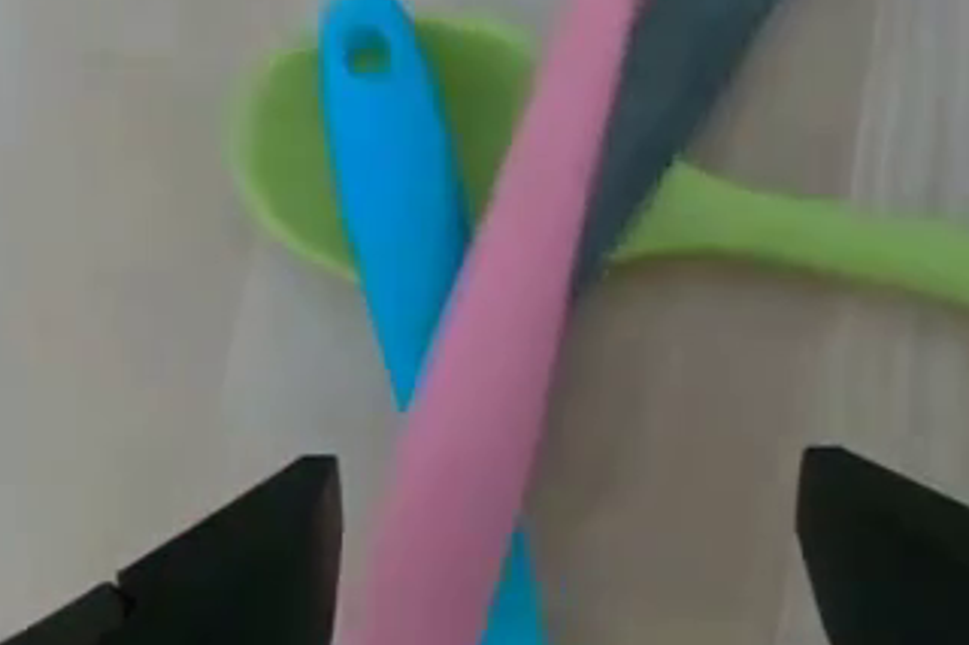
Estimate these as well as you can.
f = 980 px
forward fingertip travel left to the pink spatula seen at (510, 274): 2.7 cm.
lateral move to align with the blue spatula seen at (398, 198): 2.1 cm left.
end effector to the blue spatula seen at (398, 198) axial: 4.1 cm.
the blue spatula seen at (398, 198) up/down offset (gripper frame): 2.3 cm up.
